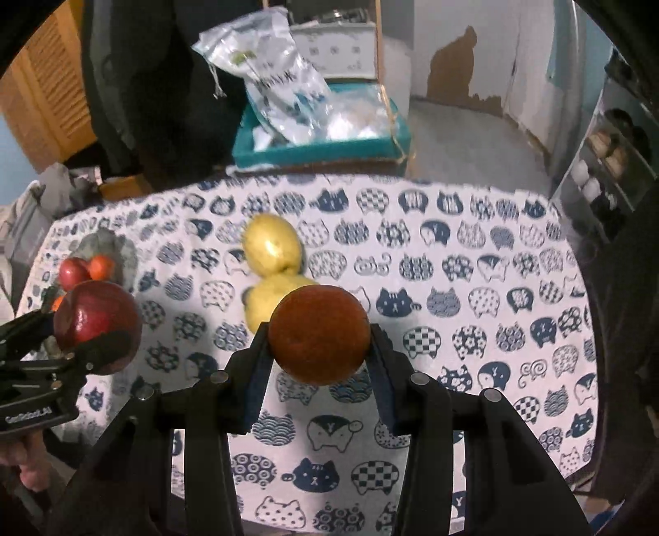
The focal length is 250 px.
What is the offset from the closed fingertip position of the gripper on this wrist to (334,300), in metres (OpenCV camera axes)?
(0.005, -0.023, -0.031)

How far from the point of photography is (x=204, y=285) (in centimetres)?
28.1

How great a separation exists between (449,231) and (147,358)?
1.280ft

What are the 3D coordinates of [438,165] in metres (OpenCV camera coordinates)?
(0.501, -0.421, 0.917)

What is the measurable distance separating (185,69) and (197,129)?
7.15 inches

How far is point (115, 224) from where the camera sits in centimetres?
37.2

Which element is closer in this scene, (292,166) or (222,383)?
(222,383)

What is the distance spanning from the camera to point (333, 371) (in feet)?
0.307

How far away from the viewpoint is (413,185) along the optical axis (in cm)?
30.9

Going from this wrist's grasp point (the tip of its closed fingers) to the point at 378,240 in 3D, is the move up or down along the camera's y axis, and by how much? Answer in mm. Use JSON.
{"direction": "up", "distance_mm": 68}

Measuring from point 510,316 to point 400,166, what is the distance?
1.179 feet

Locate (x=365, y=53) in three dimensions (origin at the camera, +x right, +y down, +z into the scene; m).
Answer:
(0.122, -0.559, 0.487)

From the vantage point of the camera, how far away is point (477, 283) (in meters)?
0.257

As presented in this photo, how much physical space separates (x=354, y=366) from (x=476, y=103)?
1842 mm

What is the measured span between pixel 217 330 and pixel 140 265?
173 mm

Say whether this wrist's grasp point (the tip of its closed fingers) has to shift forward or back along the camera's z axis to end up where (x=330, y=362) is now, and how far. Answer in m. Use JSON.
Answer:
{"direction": "back", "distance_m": 0.037}

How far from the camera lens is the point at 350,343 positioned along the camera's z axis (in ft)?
0.307

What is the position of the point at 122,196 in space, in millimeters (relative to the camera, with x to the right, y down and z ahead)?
(-809, -289, 794)

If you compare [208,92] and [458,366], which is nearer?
[458,366]

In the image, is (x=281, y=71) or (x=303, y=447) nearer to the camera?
(x=303, y=447)

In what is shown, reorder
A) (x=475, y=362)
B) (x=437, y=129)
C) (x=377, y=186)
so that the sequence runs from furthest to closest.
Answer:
(x=437, y=129)
(x=377, y=186)
(x=475, y=362)

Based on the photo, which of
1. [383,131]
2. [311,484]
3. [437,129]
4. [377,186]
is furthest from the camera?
[437,129]

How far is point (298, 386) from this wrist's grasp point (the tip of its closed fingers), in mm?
125

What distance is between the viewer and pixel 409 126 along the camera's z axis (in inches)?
42.85

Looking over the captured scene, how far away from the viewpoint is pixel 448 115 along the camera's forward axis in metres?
1.147

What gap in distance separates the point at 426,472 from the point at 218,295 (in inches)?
10.96

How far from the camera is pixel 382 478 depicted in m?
0.158
